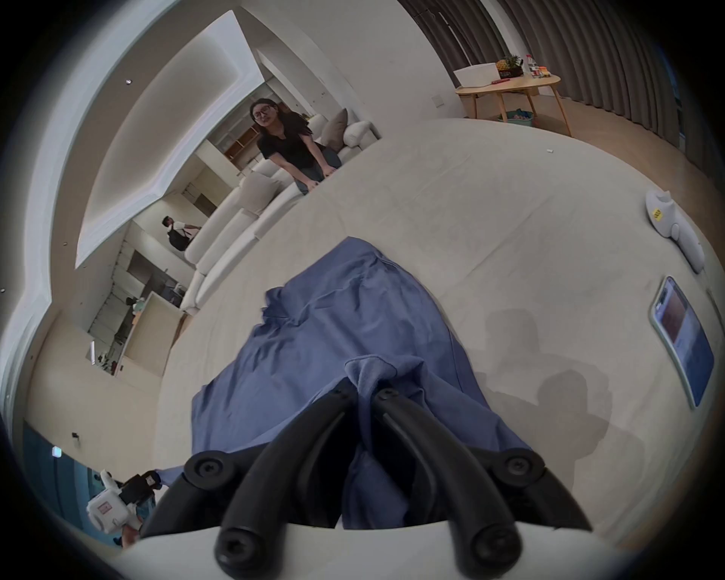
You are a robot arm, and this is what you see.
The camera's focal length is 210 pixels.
Depth estimate for pixel (222, 221), please. (Unit: millimetres) No need to be exact. Just the number.
Answer: 2015
how far away is pixel (247, 396) from the camera in this shot
(Unit: millimetres) No need to be exact. Just the number.
Answer: 311
What is the depth value of pixel (461, 247)? (Unit: millimetres) No need to be exact. Just the number.
Answer: 255
Pixel (172, 300) vs pixel (234, 423): how much deeper into the scene is the first? (Unit: millimetres) No need to be exact. Just the number.
Answer: 3409
Estimate the distance between the camera and pixel (225, 134). (Unit: millimetres) No need to be exact. Just the number.
Answer: 3584
How far does pixel (306, 357) lie from the point of view of this shot? (Unit: millimetres) No need to be exact. Just the number.
Answer: 281
How far are pixel (306, 357) and pixel (222, 221) from each other? (Unit: millimetres) No need to be exact. Just the number.
Answer: 2452
How far apart, point to point, are pixel (172, 300) and pixel (234, 423)? (Unit: millimetres) No need to be exact. Just the number.
Answer: 5373
